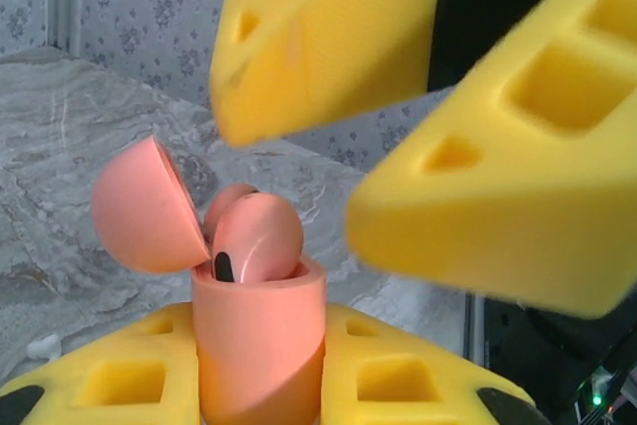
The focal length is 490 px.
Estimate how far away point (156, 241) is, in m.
0.07
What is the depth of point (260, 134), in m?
0.09
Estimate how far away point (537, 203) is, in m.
0.05
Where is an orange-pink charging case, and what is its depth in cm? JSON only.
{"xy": [260, 332], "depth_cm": 6.8}
